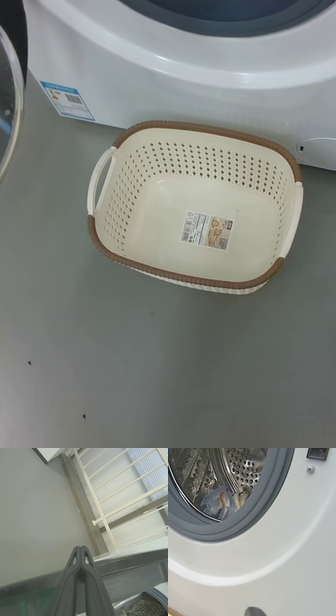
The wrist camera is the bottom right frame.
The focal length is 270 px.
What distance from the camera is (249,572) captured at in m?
0.413

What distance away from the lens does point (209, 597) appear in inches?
18.26

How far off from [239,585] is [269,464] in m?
0.178

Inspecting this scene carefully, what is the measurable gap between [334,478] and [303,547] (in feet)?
0.269

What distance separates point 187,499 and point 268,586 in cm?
27.6

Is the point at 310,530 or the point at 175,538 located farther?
the point at 175,538

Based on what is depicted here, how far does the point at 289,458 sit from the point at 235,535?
138 millimetres

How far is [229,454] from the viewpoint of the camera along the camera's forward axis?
0.706 metres

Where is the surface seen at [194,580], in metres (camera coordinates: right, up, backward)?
(-0.101, -0.085, -0.473)

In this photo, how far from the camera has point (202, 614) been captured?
1.605ft

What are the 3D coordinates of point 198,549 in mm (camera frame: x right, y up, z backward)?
(-93, -29, -471)

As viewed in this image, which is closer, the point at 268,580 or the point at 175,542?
the point at 268,580

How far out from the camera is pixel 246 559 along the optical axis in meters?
0.416

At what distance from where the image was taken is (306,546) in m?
0.340

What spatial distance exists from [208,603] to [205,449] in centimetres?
38.7

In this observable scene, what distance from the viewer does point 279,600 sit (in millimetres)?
382

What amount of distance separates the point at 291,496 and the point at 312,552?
0.072 meters

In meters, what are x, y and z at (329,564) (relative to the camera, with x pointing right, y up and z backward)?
(0.085, -0.038, -0.331)

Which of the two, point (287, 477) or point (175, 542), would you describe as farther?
point (175, 542)

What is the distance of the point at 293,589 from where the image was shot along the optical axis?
36.5 centimetres

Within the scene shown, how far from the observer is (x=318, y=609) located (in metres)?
0.355
